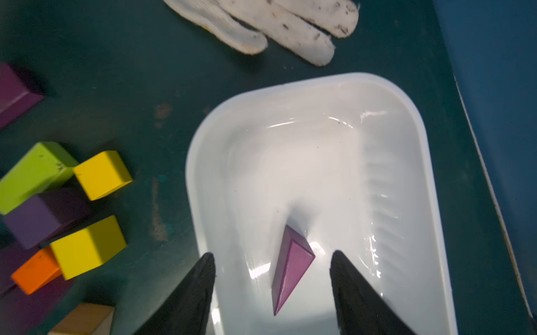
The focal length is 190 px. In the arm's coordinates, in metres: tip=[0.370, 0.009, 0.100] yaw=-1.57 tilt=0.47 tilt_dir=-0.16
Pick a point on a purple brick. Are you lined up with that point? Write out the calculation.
Purple brick: at (295, 258)
Going straight down, the gripper lands at: (262, 214)
Error right in the image ≈ 0.026 m
Error up in the image ≈ -0.025 m
Image right, in the arm's axes = (cos(yaw), sin(yaw)) = (cos(-1.57), sin(-1.57)) = (0.001, -1.000)
Image up, in the arm's axes = (-sin(yaw), cos(yaw)) = (1.000, 0.001)
Move = error right × image right + error up × image up = 0.026 × (0.001, -1.000) + (-0.025) × (1.000, 0.001) = (-0.025, -0.026) m
Target = tip + move = (0.370, 0.009) + (-0.025, -0.026) = (0.345, -0.017) m
Length of the move = √((-0.025)² + (-0.026)²) = 0.036 m
Lined up (within 0.02 m)? 0.036 ≥ 0.02, so no
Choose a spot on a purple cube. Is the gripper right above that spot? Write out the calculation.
Purple cube: at (45, 214)
Going straight down, the gripper lands at: (262, 214)
Error right in the image ≈ -0.166 m
Error up in the image ≈ 0.009 m
Image right, in the arm's axes = (cos(yaw), sin(yaw)) = (cos(-1.57), sin(-1.57)) = (0.001, -1.000)
Image up, in the arm's axes = (-sin(yaw), cos(yaw)) = (1.000, 0.001)
Move = error right × image right + error up × image up = -0.166 × (0.001, -1.000) + 0.009 × (1.000, 0.001) = (0.009, 0.166) m
Target = tip + move = (0.370, 0.009) + (0.009, 0.166) = (0.379, 0.175) m
Length of the move = √(0.009² + 0.166²) = 0.166 m
Lined up (within 0.02 m)? 0.166 ≥ 0.02, so no
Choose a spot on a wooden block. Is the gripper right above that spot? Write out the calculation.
Wooden block: at (86, 248)
Going straight down, the gripper lands at: (262, 214)
Error right in the image ≈ -0.137 m
Error up in the image ≈ -0.016 m
Image right, in the arm's axes = (cos(yaw), sin(yaw)) = (cos(-1.57), sin(-1.57)) = (0.001, -1.000)
Image up, in the arm's axes = (-sin(yaw), cos(yaw)) = (1.000, 0.001)
Move = error right × image right + error up × image up = -0.137 × (0.001, -1.000) + (-0.016) × (1.000, 0.001) = (-0.016, 0.137) m
Target = tip + move = (0.370, 0.009) + (-0.016, 0.137) = (0.354, 0.146) m
Length of the move = √((-0.016)² + 0.137²) = 0.138 m
Lined up (within 0.02 m)? 0.138 ≥ 0.02, so no
